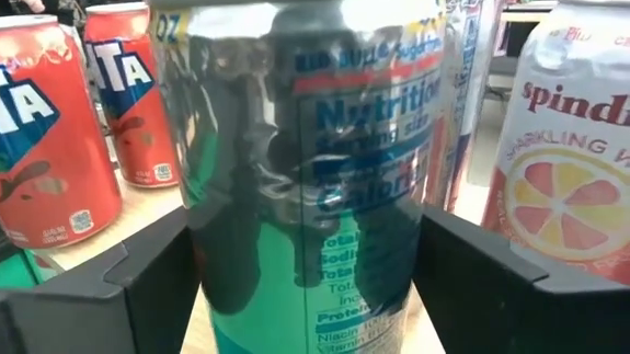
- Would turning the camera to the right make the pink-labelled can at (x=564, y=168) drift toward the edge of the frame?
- no
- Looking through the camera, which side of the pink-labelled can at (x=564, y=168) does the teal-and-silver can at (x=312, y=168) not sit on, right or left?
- right
